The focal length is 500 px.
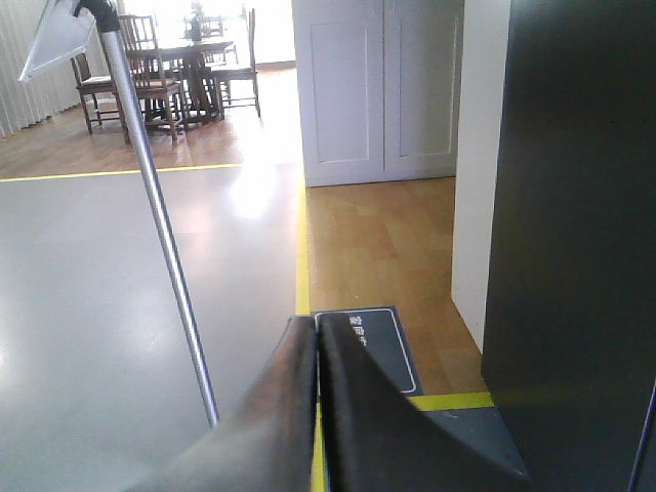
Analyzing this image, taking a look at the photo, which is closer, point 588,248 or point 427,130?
point 588,248

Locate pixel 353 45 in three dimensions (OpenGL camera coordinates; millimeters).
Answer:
(191, 874, -2486)

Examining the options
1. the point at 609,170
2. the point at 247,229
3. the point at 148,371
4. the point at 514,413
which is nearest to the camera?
the point at 609,170

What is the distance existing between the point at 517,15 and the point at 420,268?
1.17m

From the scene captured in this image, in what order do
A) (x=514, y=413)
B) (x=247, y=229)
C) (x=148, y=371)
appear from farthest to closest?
(x=247, y=229) > (x=148, y=371) > (x=514, y=413)

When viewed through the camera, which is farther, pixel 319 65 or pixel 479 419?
pixel 319 65

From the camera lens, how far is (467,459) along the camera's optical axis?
0.06 m

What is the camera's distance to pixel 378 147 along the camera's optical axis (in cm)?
274.4

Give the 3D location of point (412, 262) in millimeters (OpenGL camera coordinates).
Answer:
(394, -158, -2023)

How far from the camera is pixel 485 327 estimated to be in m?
1.29

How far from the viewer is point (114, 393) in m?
1.47

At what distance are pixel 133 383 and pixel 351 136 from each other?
1.71 m

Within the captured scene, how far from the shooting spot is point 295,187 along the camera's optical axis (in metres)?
2.72

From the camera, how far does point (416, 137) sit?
2725mm

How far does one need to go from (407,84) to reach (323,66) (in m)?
0.44

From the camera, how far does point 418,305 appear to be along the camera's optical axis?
5.765 ft

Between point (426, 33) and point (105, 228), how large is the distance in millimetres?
1798

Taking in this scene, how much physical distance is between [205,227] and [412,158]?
1191 mm

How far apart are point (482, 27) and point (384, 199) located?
1378mm

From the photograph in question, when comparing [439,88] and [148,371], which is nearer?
[148,371]

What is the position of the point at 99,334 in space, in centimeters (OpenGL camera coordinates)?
(-70.0, -36.4, -166.1)

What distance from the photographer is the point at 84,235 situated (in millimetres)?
2324

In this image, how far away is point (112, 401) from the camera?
1442 millimetres
